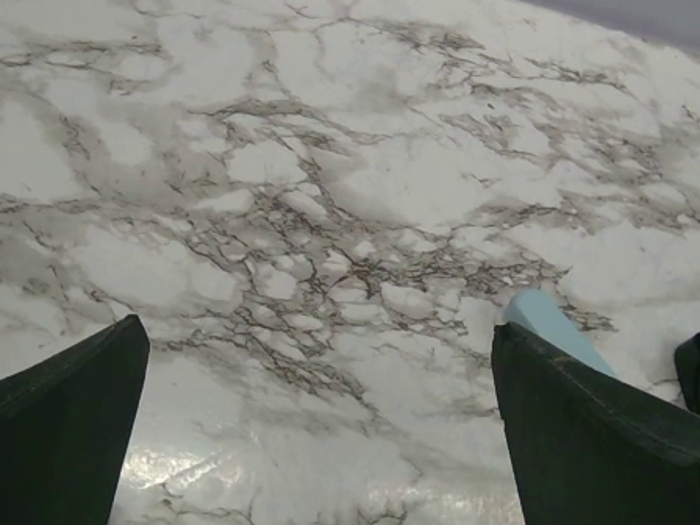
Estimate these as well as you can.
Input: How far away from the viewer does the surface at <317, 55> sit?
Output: 51.7 centimeters
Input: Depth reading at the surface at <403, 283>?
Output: 44.3 centimeters
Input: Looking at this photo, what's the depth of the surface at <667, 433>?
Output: 8.1 centimeters
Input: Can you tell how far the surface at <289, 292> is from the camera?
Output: 42.1 centimeters
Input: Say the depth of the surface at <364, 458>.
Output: 38.6 centimeters
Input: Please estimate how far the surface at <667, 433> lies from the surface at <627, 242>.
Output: 46.2 centimeters
